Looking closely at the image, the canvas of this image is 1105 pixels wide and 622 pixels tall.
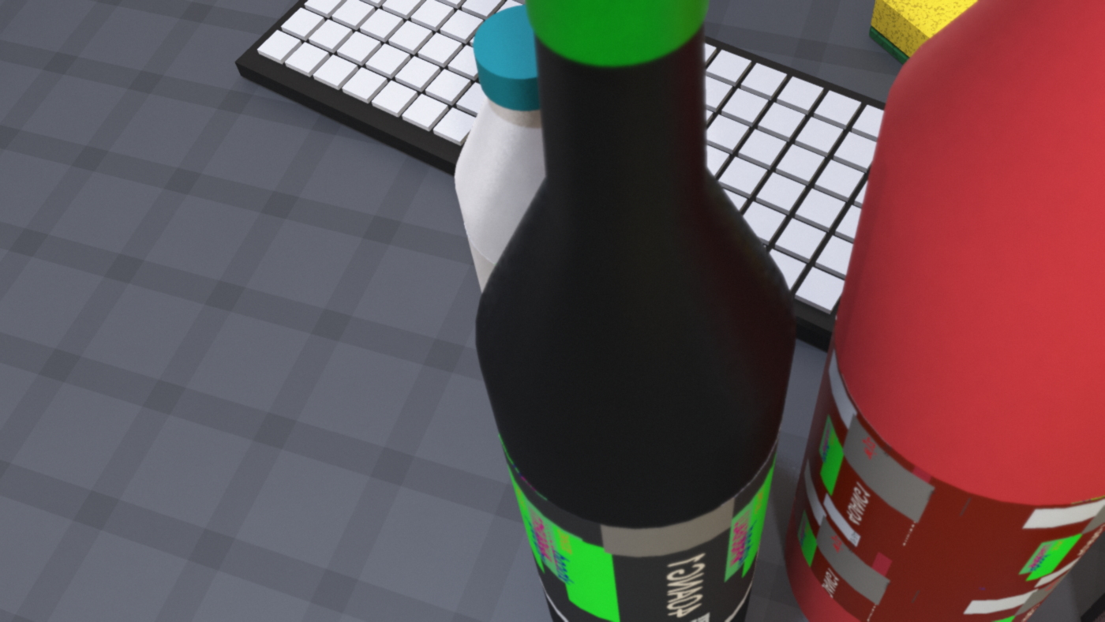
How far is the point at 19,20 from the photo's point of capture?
629 millimetres

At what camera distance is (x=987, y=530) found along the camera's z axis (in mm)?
280

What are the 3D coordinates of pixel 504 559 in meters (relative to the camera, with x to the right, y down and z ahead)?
(-0.018, 0.096, 0.431)

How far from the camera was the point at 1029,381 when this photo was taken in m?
0.222

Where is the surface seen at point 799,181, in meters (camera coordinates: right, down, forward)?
(0.111, -0.058, 0.500)

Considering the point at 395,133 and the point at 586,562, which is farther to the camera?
the point at 395,133

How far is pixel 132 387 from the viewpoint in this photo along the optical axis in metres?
0.489

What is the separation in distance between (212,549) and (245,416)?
60mm

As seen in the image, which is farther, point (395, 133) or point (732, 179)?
point (395, 133)

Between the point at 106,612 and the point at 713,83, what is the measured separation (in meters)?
0.352

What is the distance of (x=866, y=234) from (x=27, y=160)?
18.51 inches

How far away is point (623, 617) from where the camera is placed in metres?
0.335

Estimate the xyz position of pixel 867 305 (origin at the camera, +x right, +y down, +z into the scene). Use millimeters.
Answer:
(72, -1, 255)

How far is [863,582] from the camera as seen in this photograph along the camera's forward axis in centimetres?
34.3

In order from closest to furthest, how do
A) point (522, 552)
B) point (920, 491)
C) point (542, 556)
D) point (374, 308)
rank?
point (920, 491)
point (542, 556)
point (522, 552)
point (374, 308)

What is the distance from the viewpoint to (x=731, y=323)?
0.764 feet

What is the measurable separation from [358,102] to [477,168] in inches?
8.86

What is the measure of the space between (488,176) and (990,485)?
0.555 ft

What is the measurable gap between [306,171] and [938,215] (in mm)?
392

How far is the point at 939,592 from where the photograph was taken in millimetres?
320

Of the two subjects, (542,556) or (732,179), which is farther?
(732,179)

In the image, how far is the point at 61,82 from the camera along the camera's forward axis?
599 millimetres

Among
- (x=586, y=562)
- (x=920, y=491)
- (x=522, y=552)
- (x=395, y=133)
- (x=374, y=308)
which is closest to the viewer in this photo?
(x=920, y=491)
